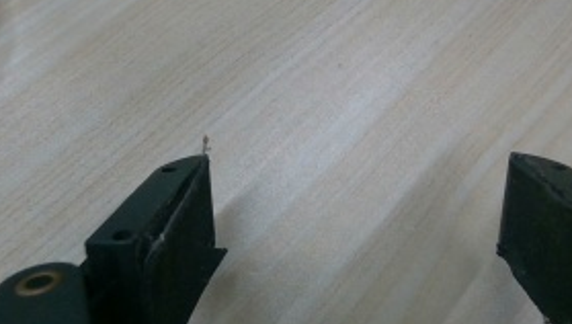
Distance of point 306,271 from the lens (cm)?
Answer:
11.1cm
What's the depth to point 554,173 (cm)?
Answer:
7.8cm
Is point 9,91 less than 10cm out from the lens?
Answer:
no
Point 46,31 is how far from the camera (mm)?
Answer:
140mm
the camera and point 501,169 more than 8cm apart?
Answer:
yes
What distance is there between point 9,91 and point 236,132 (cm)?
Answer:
6.6cm
